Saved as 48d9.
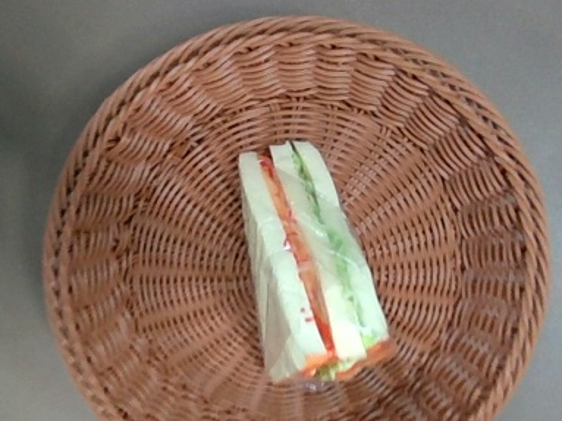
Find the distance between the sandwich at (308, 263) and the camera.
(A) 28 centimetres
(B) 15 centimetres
A
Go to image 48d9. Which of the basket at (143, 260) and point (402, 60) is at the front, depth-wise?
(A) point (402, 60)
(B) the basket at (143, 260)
A
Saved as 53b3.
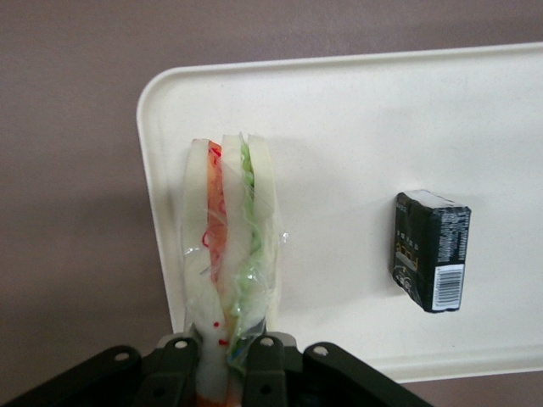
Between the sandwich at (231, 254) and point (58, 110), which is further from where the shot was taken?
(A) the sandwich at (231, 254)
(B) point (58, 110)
B
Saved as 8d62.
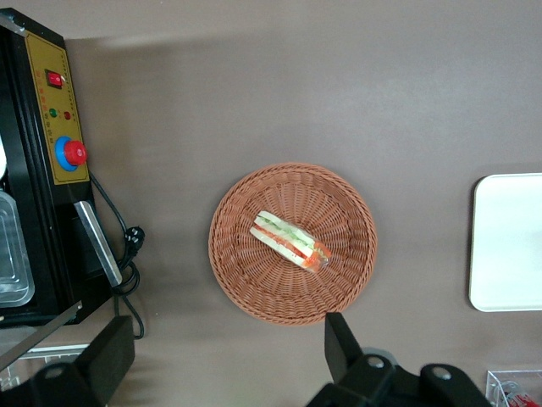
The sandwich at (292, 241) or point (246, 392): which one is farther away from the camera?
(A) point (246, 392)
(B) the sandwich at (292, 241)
A
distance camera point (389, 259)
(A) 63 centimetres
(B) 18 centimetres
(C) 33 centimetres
A
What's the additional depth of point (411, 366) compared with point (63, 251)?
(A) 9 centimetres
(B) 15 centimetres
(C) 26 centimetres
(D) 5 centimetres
B
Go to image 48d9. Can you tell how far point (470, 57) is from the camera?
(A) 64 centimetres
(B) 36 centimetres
B
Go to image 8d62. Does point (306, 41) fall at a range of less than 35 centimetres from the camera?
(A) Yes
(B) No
B
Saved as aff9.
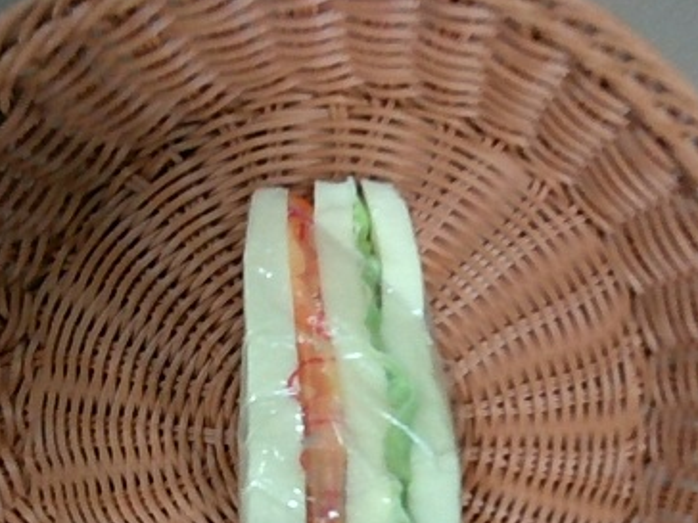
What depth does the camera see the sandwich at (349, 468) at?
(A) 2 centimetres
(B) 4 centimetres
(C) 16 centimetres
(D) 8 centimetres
C
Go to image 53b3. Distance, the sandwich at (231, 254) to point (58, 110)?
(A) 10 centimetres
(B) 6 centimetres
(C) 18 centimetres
C
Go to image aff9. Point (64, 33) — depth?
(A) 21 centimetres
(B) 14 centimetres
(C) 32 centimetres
A
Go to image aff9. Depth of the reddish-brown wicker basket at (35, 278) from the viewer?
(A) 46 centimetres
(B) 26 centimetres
B
